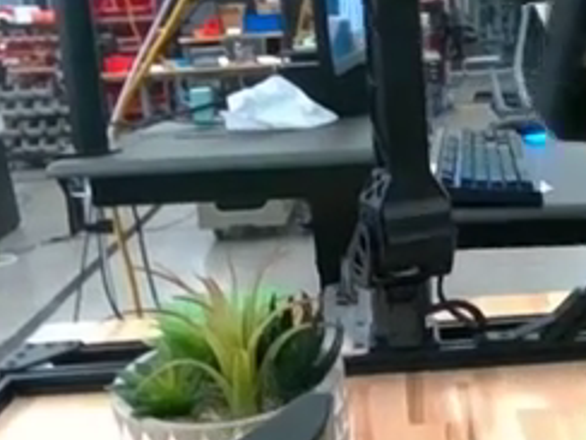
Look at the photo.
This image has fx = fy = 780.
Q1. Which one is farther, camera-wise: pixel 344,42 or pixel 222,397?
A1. The more distant is pixel 344,42.

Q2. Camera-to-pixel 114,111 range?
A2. Estimated at 1145 mm.

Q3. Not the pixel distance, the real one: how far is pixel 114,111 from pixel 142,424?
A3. I'd say 802 mm.

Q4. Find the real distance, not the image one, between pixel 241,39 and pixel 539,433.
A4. ~3829 mm

